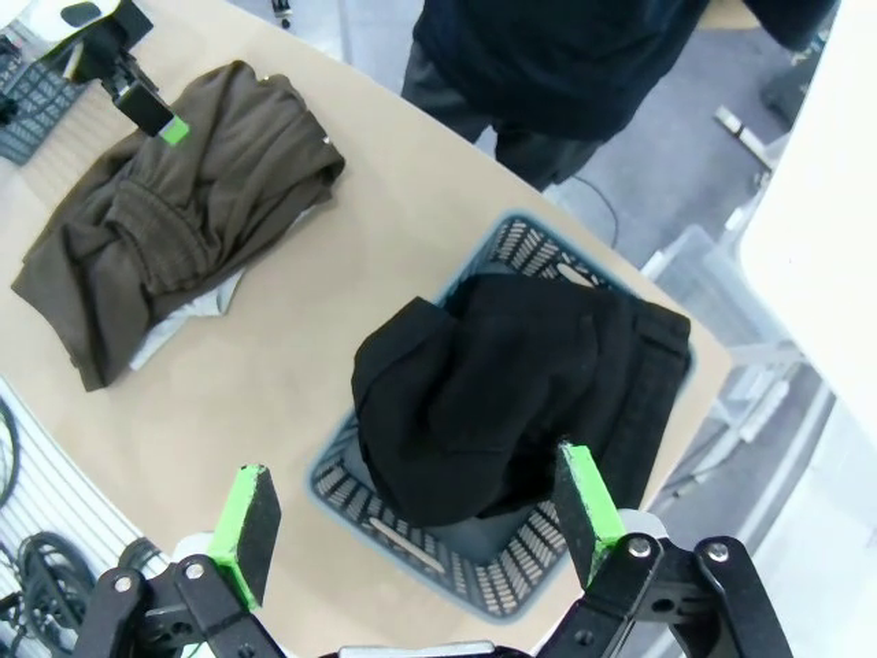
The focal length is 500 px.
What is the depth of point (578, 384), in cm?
34.5
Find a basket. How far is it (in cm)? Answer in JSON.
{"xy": [498, 579], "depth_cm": 45.6}
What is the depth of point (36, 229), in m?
0.51
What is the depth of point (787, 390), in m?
1.42
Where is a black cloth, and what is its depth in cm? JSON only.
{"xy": [470, 390], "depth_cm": 35.6}
